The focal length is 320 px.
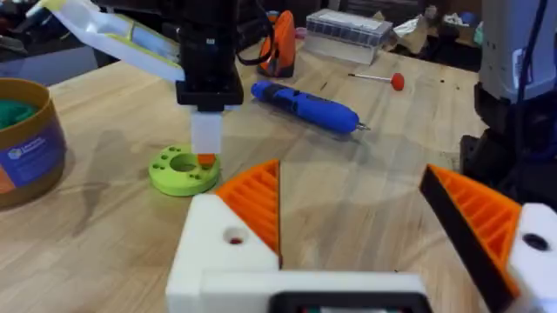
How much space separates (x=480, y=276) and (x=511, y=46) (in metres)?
0.287

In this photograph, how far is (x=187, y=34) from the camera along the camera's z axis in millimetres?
288

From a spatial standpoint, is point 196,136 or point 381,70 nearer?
point 196,136

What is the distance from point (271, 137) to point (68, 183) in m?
0.283

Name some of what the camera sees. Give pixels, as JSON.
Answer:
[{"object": "clear box", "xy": [349, 31]}]

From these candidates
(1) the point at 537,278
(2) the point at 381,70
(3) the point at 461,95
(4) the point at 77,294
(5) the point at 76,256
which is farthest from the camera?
(2) the point at 381,70

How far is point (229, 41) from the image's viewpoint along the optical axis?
30.0 cm

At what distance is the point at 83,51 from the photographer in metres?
1.382

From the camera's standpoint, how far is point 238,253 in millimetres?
125

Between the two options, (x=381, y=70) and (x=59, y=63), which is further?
(x=59, y=63)

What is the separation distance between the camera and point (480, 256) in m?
0.146

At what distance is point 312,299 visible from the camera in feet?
0.338

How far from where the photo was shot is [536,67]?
1.072ft

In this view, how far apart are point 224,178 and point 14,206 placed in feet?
0.773

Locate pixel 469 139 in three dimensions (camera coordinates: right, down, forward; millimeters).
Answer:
(327, -34, 535)

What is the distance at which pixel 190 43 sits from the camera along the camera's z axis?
29.1 centimetres

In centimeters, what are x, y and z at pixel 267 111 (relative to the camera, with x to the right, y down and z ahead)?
(-1.5, -8.7, 57.4)

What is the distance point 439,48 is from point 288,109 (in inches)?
49.32
